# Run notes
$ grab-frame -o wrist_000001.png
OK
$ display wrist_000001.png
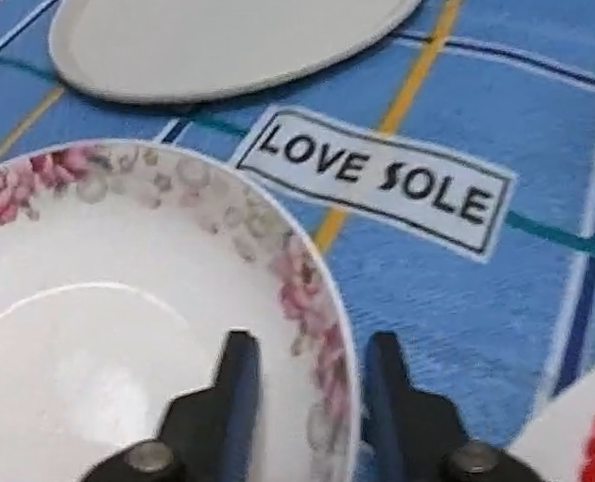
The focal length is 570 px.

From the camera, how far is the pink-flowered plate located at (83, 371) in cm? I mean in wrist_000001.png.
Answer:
It's roughly 15.6cm from the lens.
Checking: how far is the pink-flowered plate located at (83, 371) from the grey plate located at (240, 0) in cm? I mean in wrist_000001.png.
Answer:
That's roughly 19.6cm.
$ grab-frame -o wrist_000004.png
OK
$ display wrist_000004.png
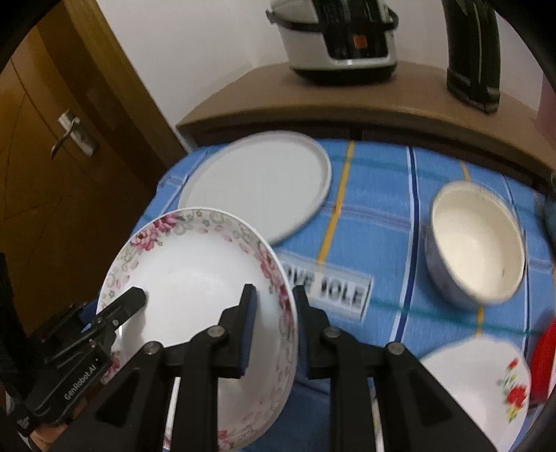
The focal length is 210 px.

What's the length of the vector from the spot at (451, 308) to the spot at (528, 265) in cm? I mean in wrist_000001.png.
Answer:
About 2.8cm.
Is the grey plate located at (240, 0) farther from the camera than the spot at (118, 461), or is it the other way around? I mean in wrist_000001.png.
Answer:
The grey plate located at (240, 0) lies farther out.
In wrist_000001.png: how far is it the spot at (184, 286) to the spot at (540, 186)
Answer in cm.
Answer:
Somewhere around 11.7cm.
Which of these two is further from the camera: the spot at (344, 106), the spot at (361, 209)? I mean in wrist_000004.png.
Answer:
The spot at (344, 106) lies farther out.
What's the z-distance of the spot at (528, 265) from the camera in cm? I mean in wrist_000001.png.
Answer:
About 15.9cm.
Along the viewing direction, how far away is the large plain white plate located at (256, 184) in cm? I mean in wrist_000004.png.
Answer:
The depth is 25.4cm.
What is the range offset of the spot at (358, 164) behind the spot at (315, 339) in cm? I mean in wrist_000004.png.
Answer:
Around 14.8cm, I think.
